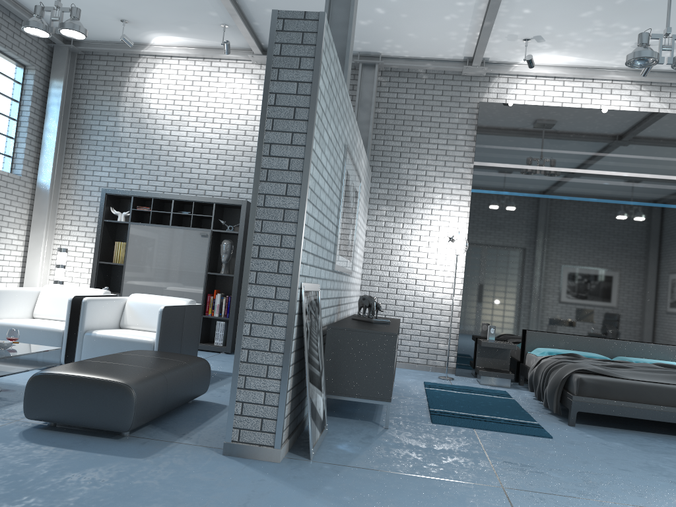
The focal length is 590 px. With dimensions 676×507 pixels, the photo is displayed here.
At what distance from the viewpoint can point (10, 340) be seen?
4.31 m

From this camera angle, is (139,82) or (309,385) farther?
(139,82)

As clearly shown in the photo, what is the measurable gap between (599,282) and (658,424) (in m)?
2.20

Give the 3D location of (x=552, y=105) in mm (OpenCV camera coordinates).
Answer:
(2711, -1862, 7387)

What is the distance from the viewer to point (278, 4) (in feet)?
21.3

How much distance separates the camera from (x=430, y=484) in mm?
3046

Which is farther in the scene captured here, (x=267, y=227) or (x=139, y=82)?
(x=139, y=82)

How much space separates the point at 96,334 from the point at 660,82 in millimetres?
7184

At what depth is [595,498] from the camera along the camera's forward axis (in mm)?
3090

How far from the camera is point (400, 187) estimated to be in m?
7.70

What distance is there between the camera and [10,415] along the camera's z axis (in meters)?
3.54

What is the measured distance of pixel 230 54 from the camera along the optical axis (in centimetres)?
786

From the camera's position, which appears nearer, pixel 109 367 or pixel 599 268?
pixel 109 367

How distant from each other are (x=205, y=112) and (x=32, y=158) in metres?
2.43

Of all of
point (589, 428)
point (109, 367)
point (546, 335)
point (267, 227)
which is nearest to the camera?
point (267, 227)

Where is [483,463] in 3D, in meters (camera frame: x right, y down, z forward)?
(0.88, 1.27, 3.53)

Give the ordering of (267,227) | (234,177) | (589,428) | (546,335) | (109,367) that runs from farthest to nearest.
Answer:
(234,177)
(546,335)
(589,428)
(109,367)
(267,227)

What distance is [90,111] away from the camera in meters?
8.27

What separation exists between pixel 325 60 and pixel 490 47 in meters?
4.27

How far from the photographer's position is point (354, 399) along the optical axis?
4.20 metres

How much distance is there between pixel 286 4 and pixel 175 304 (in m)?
3.48

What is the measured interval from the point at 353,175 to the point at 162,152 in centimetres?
380

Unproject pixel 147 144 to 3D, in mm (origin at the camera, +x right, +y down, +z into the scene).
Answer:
(-2649, -1510, 8143)
